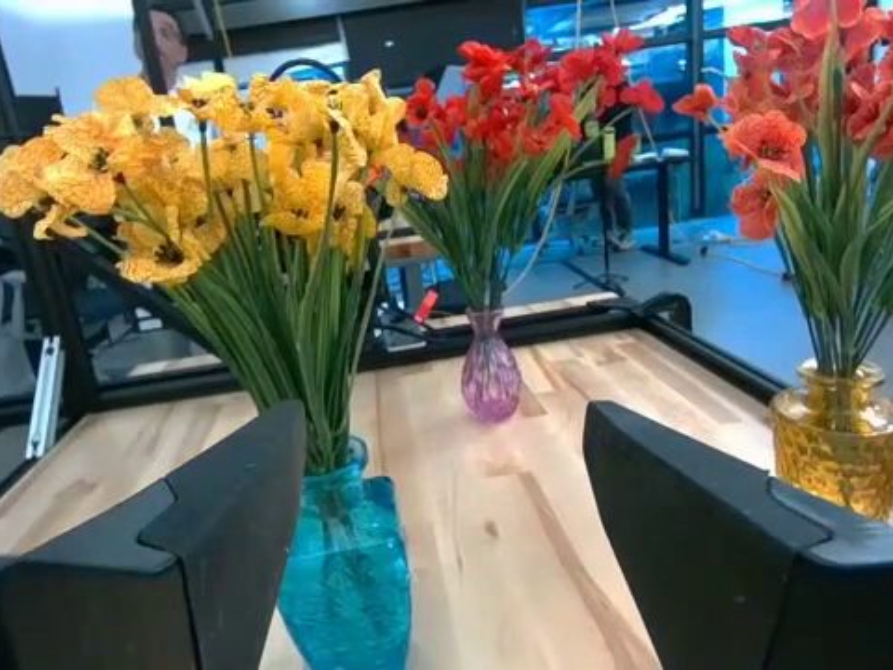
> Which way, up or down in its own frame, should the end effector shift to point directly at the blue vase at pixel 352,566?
down
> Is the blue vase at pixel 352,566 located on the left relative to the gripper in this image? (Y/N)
Y
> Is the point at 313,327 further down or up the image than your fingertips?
up
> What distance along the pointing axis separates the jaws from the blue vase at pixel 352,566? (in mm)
approximately 133 mm
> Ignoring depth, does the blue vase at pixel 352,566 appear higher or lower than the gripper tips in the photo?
lower
